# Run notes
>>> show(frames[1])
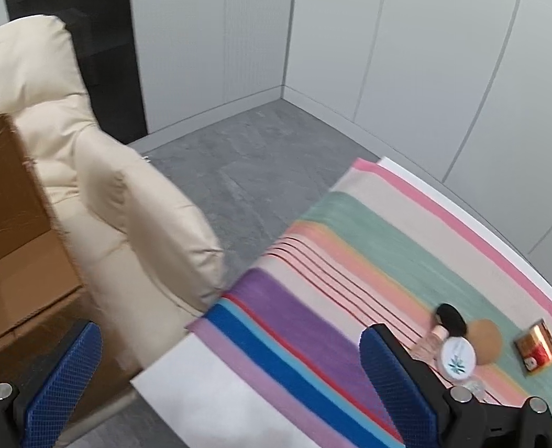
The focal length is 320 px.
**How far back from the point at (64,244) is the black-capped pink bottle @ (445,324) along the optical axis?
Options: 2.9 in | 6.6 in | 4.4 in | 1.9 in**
6.6 in

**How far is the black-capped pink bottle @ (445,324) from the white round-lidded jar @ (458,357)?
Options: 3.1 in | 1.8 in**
1.8 in

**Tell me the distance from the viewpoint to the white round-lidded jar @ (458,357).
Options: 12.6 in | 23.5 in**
12.6 in

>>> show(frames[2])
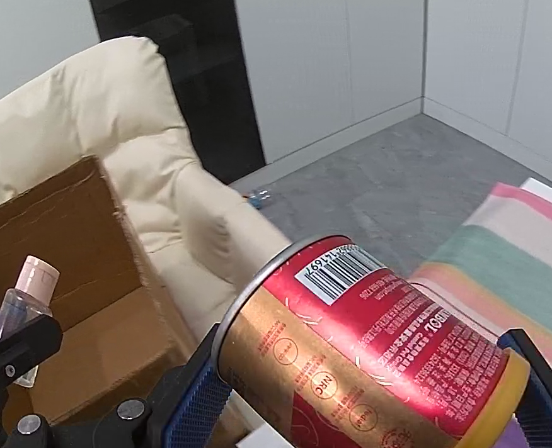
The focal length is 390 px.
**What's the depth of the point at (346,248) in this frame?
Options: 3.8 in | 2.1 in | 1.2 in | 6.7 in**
3.8 in

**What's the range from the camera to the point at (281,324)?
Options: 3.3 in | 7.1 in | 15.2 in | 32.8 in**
3.3 in

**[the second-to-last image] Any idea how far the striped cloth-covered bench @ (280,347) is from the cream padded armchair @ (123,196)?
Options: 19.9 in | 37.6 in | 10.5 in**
10.5 in

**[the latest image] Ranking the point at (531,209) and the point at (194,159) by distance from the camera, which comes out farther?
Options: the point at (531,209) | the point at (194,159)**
the point at (194,159)

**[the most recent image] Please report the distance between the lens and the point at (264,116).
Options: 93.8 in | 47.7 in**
47.7 in

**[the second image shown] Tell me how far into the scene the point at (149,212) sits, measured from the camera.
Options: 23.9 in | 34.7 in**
23.9 in

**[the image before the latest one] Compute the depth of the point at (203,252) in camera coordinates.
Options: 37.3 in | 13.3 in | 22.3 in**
13.3 in

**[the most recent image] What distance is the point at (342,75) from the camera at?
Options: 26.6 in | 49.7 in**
49.7 in

